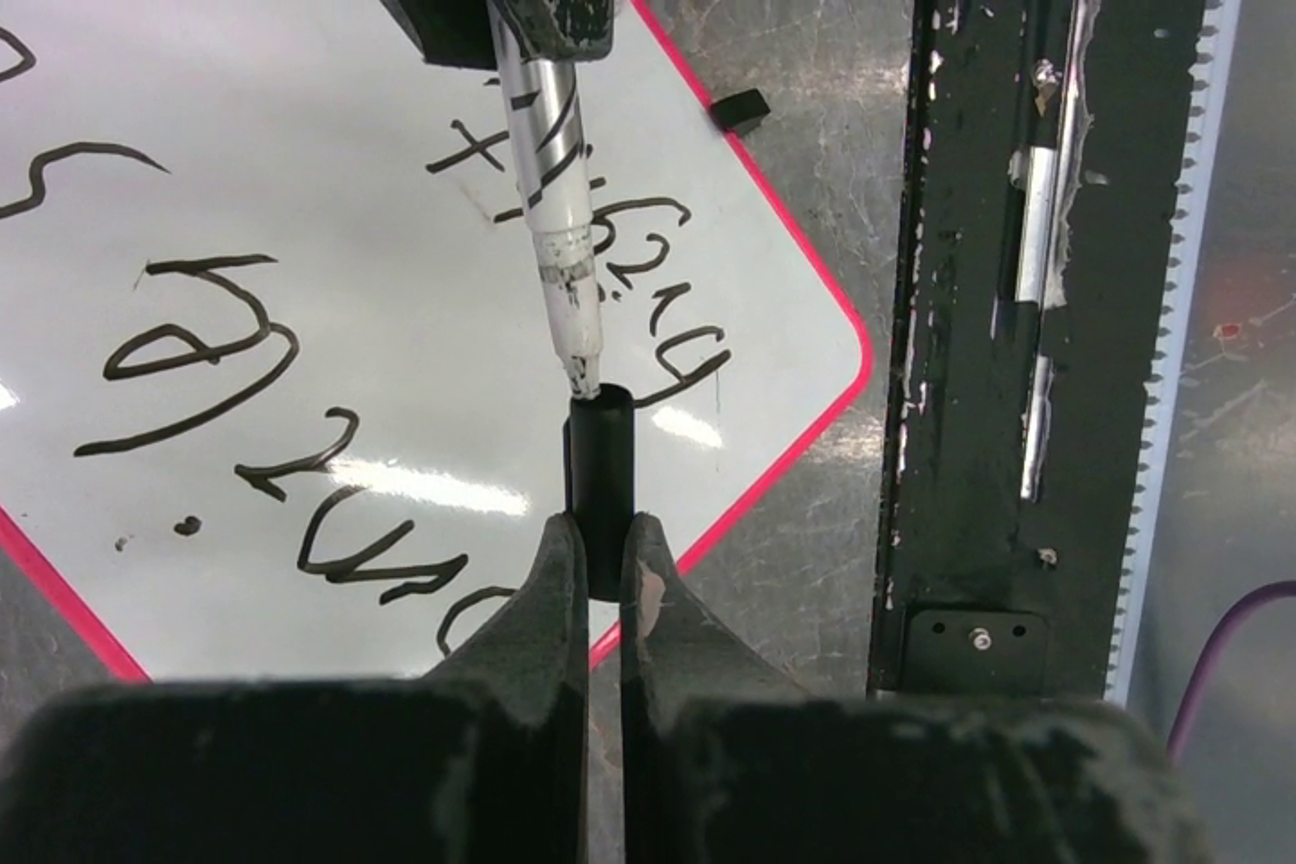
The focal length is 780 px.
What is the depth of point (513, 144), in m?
0.105
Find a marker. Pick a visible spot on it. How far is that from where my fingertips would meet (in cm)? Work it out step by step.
Where the fingertips would meet: at (608, 532), depth ~ 14.9 cm
Marker: at (540, 94), depth ~ 10.0 cm
Ahead = object depth - fingertip depth = 10.0 - 14.9 = -4.9 cm
Right of the fingertips ~ -0.8 cm
Down from the fingertips ~ -6.2 cm
Total distance = sqrt(ahead**2 + right**2 + down**2) = sqrt((-4.9)**2 + (-0.8)**2 + (-6.2)**2) = 7.9 cm
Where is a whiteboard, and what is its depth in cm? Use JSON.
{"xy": [179, 197], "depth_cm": 23.4}
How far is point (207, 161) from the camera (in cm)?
24.0
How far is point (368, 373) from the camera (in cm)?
25.0
